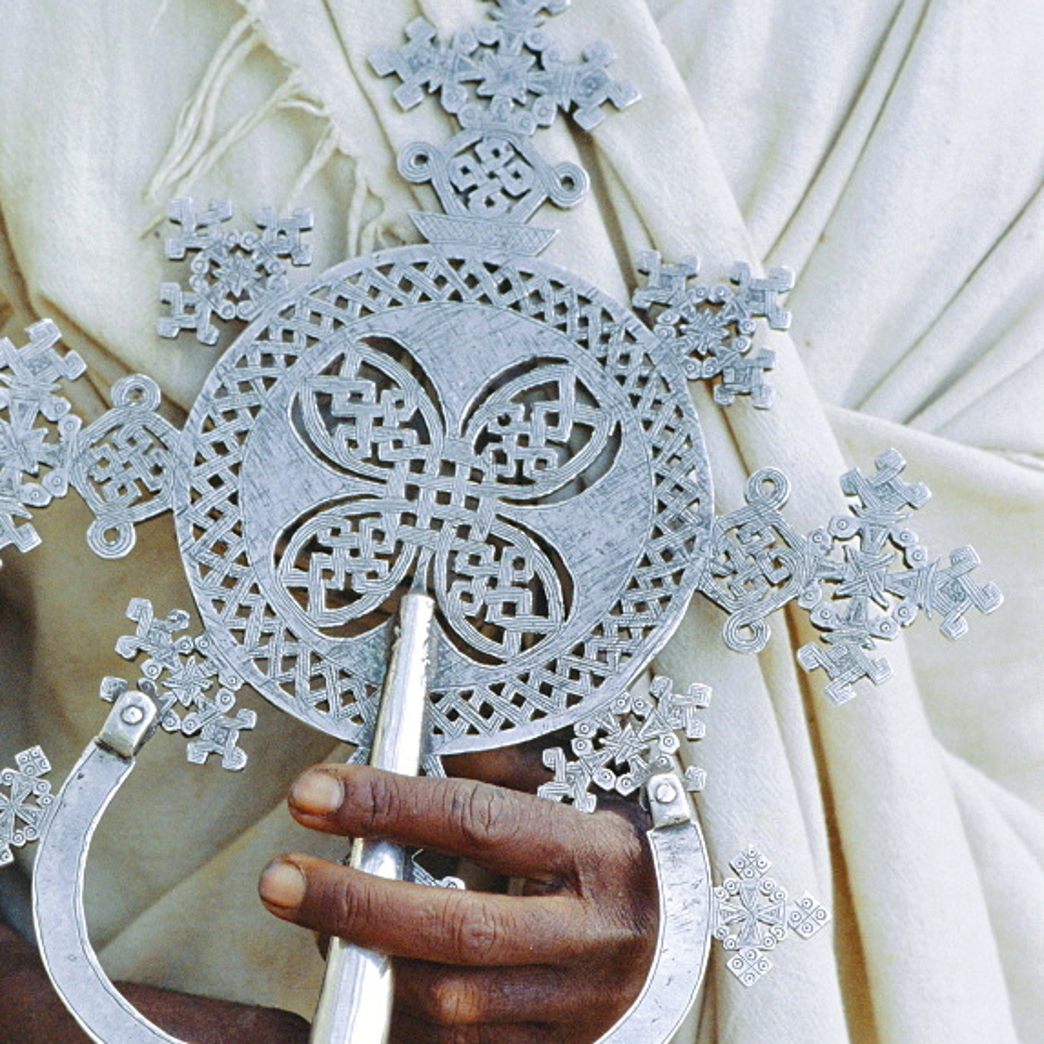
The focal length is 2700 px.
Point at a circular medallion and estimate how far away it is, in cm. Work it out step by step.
Pixel: (443, 492)
Opposite edges: (177, 511), (709, 485)
Size in pixels = √((709 − 177)² + (511 − 485)²) = 533 px
Actual size ≈ 13.6 cm
Distance from the camera = focal length × actual size ÷ size in pixels = 2700 × 13.6 ÷ 533 = 68.9 cm
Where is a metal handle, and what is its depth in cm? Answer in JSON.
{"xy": [354, 992], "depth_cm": 63.9}
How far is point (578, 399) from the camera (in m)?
0.701
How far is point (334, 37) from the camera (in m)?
0.742
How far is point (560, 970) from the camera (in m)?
0.679
